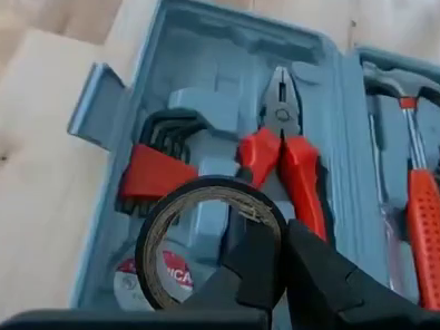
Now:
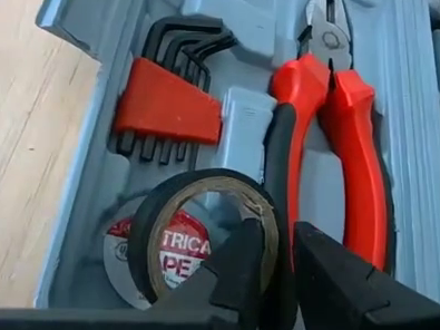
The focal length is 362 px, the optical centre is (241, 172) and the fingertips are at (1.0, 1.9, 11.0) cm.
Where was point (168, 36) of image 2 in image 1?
[158, 125]
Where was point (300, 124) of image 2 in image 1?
[256, 181]
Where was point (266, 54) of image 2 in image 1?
[231, 131]
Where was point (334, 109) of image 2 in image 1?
[286, 168]
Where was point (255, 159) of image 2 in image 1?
[222, 212]
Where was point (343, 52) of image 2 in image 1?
[293, 123]
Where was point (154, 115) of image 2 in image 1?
[148, 184]
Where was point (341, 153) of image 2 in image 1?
[294, 201]
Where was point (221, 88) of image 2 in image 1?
[198, 160]
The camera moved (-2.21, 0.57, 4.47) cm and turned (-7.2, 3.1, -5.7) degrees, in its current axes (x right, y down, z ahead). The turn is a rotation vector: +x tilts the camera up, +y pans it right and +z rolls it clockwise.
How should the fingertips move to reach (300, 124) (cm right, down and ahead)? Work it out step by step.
Match in image 1: (256, 181)
Lens distortion: small
Without the rotation = (256, 181) rotated by (7.2, -3.1, 5.7) degrees = (238, 136)
Disparity in x = 238 - 300 = -62 px
Pixels from centre = 238 - 241 = -3 px
Depth = (focal length · move right - pixels from centre · move ahead) / disparity = (362 · (-2.21) - (-3) · 4.47) / (-62) = (-800.02 - (-13.41)) / (-62) = -786.61 / (-62) = 12.7 cm
Right of the camera = (x - centre x) · depth / focal length = (300 - 241) · 12.7 / 362 = 2.1 cm
Down from the camera = (y - centre y) · depth / focal length = (124 - 172) · 12.7 / 362 = -1.7 cm
From the fingertips = (right, down, depth) - fingertips = (2.1, -1.7, 12.7) - (1.0, 1.9, 11.0) = (1.1, -3.6, 1.7) cm
Between the fingers? no
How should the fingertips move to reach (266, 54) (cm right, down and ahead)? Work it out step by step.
Match in image 1: (231, 131)
Lens distortion: small
Without the rotation = (231, 131) rotated by (7.2, -3.1, 5.7) degrees = (217, 82)
Disparity in x = 217 - 266 = -49 px
Pixels from centre = 217 - 241 = -24 px
Depth = (focal length · move right - pixels from centre · move ahead) / disparity = (362 · (-2.21) - (-24) · 4.47) / (-49) = (-800.02 - (-107.28)) / (-49) = -692.74 / (-49) = 14.1 cm
Right of the camera = (x - centre x) · depth / focal length = (266 - 241) · 14.1 / 362 = 1.0 cm
Down from the camera = (y - centre y) · depth / focal length = (54 - 172) · 14.1 / 362 = -4.6 cm
From the fingertips = (right, down, depth) - fingertips = (1.0, -4.6, 14.1) - (1.0, 1.9, 11.0) = (0.0, -6.5, 3.1) cm
Between the fingers? no
